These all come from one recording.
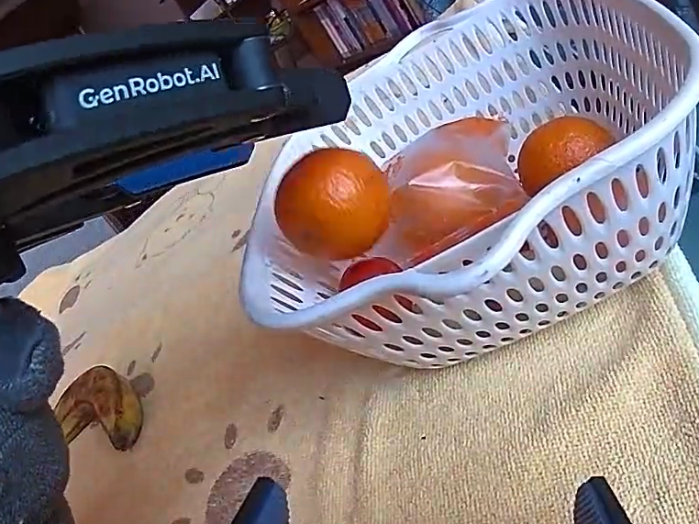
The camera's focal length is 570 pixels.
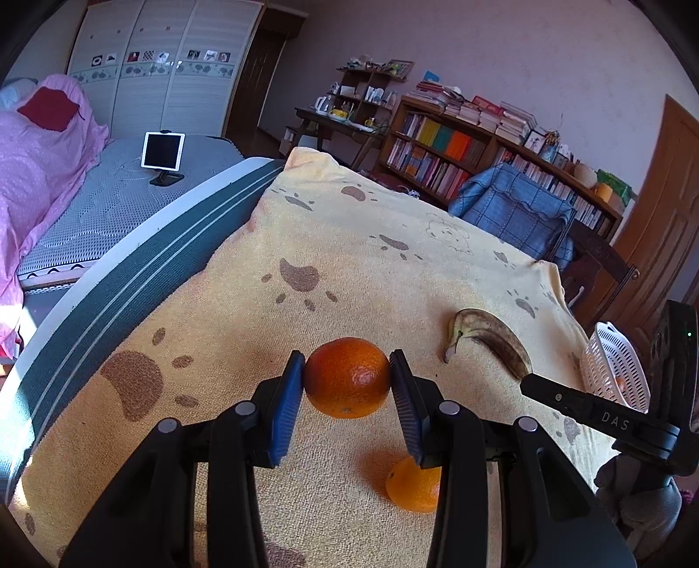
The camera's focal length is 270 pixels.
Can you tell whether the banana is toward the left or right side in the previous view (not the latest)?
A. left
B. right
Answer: A. left
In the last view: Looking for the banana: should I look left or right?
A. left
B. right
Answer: B. right
